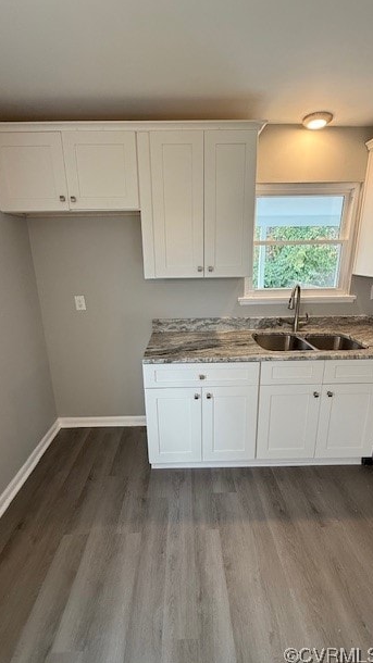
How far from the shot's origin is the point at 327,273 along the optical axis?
92.5 inches

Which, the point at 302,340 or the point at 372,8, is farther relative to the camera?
the point at 302,340

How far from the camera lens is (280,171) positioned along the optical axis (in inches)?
82.1

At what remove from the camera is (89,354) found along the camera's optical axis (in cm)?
244

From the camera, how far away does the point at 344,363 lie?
1810 mm

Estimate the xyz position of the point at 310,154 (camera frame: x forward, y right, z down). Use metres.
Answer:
(2.07, 0.93, -1.32)

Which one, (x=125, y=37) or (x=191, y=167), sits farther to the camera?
(x=191, y=167)

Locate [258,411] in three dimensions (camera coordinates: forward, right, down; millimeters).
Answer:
(1911, 488, 541)

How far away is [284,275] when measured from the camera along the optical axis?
234cm

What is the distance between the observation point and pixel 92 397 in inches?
100

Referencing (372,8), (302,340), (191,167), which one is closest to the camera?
(372,8)

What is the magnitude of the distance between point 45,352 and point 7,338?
19.7 inches

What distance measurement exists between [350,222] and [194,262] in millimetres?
1348

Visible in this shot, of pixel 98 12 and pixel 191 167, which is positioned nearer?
pixel 98 12

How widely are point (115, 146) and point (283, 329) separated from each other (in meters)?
1.79

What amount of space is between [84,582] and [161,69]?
101 inches

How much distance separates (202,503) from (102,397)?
4.08 ft

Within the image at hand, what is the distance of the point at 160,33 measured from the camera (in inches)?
45.9

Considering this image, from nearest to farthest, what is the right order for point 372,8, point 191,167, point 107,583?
point 372,8 < point 107,583 < point 191,167

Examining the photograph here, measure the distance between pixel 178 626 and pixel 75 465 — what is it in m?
1.26

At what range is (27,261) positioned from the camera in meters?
2.15

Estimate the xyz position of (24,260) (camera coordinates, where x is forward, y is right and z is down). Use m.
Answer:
(2.11, -1.22, -0.54)

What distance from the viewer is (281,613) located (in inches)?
49.2
